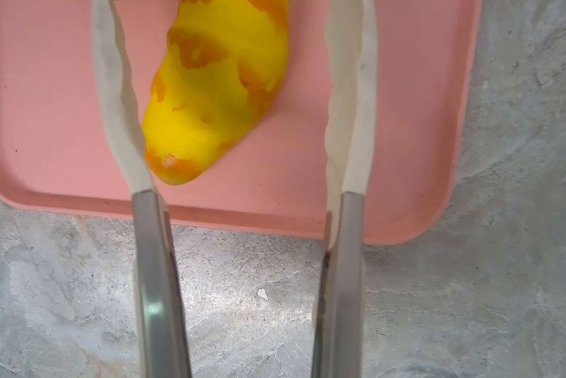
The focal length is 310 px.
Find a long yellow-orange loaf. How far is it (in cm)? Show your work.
Location: (217, 82)
Edge pixels: (167, 33), (285, 69)
Size in pixels = √((285 − 167)² + (69 − 33)²) = 123 px
Actual size ≈ 5.6 cm
Distance = focal length × actual size / size in pixels = 310 × 5.6 / 123 = 14.1 cm
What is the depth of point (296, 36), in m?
0.167
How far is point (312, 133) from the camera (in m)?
0.172
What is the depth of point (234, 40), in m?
0.133
